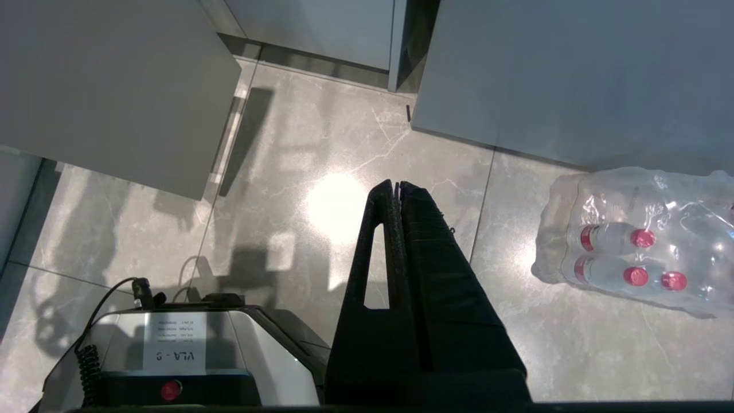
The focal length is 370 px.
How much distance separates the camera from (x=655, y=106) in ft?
1.679

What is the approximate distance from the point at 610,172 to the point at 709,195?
0.155m

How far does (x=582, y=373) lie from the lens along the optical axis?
0.756 meters

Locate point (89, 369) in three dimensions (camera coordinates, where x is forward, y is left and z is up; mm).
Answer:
(556, 419, -246)

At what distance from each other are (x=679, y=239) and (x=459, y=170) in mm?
409

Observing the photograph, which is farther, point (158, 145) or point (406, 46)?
point (406, 46)

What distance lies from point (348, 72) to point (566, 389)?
0.832m

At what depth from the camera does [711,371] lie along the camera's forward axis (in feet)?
2.460

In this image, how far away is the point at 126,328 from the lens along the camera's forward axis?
1.893ft

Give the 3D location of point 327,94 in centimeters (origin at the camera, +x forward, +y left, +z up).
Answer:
(85.6, 8.6, 26.3)

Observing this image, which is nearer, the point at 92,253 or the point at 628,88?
the point at 628,88

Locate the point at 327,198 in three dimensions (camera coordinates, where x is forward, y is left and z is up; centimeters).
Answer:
(82.9, 8.5, 2.0)

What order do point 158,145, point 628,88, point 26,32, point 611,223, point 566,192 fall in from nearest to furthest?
point 26,32 → point 628,88 → point 158,145 → point 611,223 → point 566,192

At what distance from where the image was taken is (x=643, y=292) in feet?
2.149

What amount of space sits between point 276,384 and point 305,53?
69.2 cm

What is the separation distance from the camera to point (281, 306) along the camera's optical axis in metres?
0.809

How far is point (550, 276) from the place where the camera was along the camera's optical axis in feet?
2.567

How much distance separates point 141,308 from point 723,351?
1135 mm

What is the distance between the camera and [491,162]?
819 mm

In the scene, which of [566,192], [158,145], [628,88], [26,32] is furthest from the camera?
[566,192]

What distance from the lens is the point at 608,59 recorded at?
0.447m

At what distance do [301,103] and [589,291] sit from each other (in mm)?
760
